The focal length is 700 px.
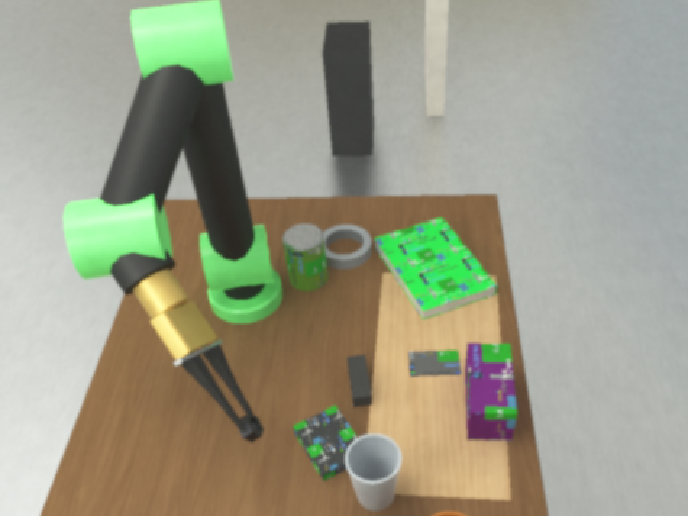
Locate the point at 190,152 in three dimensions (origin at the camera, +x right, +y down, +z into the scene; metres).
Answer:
(-0.224, -0.151, 1.044)

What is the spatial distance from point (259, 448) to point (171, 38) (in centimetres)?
59.6

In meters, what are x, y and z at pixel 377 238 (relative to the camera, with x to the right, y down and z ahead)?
(0.066, -0.037, 1.378)

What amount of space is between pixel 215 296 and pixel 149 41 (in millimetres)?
499

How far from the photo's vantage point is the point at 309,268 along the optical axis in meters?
1.273

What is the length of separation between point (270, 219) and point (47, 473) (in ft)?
3.611

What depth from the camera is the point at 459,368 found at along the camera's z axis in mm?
1151

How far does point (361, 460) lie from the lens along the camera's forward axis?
974 mm

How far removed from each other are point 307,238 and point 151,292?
40.2 centimetres

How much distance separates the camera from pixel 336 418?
107.0cm

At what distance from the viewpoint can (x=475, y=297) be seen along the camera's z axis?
1.260m

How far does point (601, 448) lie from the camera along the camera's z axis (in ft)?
6.264

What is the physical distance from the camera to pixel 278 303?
1.286 m

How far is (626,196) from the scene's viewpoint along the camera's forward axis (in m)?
2.740

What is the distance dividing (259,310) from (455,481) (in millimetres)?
467

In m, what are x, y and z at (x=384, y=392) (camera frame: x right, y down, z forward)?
(0.066, 0.220, 1.127)

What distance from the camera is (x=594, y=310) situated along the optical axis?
90.55 inches
